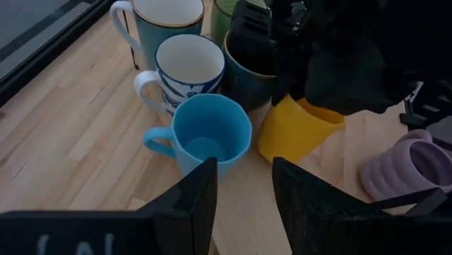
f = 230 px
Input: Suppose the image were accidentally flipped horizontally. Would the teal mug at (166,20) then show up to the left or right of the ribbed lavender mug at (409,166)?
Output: right
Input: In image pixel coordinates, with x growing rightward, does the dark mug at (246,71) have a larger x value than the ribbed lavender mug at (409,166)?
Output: no
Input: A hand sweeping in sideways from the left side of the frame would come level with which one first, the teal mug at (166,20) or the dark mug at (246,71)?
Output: the teal mug
